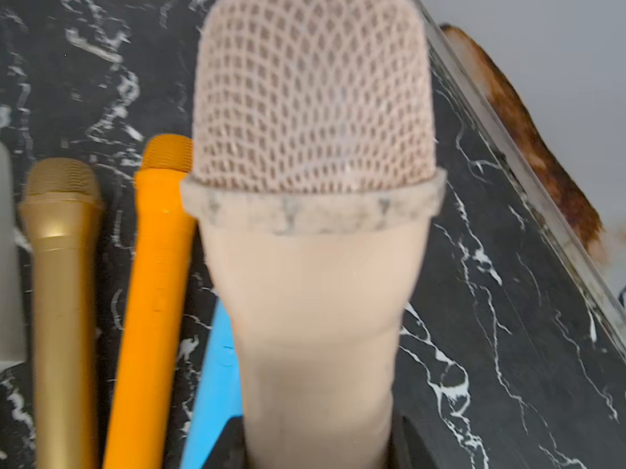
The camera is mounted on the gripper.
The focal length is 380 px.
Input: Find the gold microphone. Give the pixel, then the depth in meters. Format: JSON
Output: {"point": [63, 343], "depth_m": 0.241}
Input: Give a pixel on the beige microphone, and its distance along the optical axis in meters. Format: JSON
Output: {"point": [312, 254], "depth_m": 0.057}
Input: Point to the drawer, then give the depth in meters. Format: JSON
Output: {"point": null, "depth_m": null}
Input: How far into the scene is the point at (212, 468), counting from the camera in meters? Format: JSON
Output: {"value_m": 0.081}
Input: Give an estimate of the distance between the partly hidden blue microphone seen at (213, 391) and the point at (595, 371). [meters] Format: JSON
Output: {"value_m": 0.247}
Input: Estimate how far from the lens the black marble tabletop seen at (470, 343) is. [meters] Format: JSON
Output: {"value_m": 0.261}
